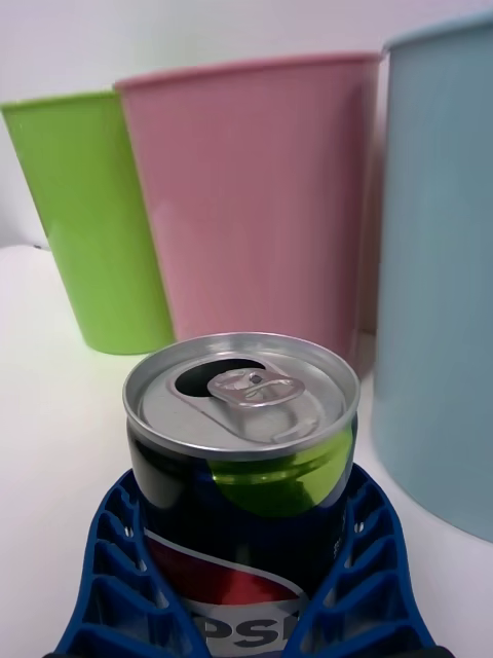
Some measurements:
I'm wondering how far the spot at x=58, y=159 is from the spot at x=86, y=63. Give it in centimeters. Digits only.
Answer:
23
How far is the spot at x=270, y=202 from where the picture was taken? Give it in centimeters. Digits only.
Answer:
21
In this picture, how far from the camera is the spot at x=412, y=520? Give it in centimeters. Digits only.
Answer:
22
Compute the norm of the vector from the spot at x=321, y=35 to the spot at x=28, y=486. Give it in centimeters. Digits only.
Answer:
38
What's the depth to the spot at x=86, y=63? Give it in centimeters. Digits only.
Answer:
45
